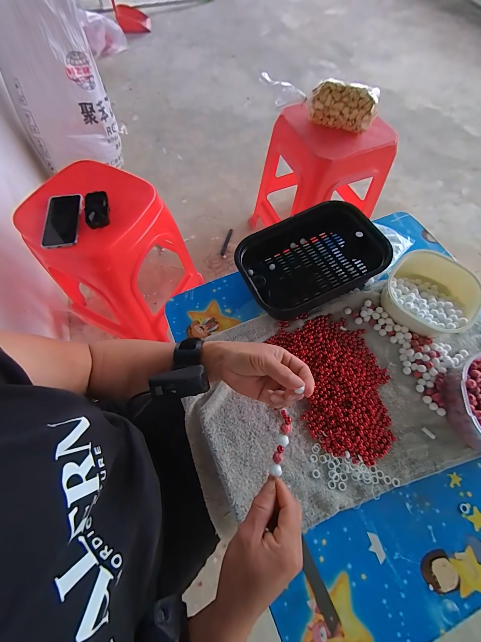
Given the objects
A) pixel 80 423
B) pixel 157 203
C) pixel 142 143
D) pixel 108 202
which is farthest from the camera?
pixel 142 143

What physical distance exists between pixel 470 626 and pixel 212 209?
5.600 feet

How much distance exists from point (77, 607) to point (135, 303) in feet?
2.296

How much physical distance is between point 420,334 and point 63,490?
1.775 ft

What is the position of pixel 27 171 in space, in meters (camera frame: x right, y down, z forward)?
(-0.932, -0.655, 1.157)

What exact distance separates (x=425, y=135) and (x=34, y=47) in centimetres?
200.2

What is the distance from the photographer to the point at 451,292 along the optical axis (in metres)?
0.505

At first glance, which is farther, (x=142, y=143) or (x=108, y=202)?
(x=142, y=143)

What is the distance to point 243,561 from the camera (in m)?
0.238

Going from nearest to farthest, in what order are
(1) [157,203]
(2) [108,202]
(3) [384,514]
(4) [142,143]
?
(3) [384,514]
(2) [108,202]
(1) [157,203]
(4) [142,143]

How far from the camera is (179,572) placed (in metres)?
0.437

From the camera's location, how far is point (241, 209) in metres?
1.306

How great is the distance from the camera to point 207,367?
337 mm

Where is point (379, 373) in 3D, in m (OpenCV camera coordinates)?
(0.238, 0.089, 0.459)

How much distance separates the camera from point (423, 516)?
0.382 metres

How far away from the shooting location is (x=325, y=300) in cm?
50.3

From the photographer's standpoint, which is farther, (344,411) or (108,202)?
(108,202)

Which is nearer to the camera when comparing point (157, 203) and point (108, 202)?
point (108, 202)

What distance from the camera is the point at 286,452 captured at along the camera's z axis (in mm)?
418

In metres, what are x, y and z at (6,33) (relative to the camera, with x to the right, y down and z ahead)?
(-0.776, -0.955, 0.876)

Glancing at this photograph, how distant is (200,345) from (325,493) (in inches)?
11.26

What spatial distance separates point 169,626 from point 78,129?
1.509 meters

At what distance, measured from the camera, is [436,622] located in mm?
338
